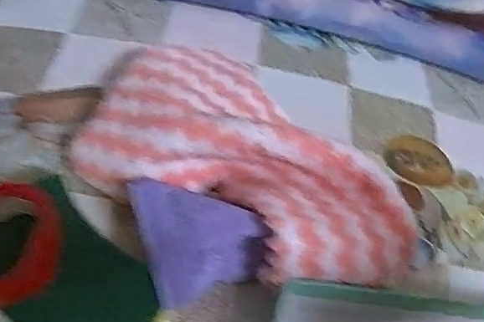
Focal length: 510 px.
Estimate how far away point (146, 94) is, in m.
0.269
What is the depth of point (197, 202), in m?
0.237
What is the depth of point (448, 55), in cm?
36.3
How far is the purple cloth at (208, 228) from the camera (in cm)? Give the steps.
True span: about 5.4 cm
Edges: (143, 248), (256, 215)
Span in pixels = sqrt((256 - 143)^2 + (248 - 215)^2) = 118 px
Depth = focal length * true span / span in pixels = 510 * 5.4 / 118 = 23.3 cm
